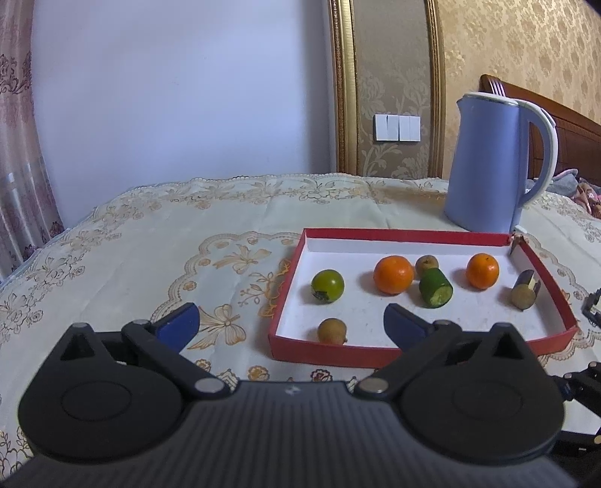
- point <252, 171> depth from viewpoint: 98.8 centimetres
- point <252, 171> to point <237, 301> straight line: 75.7 centimetres
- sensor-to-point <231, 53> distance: 79.0 centimetres
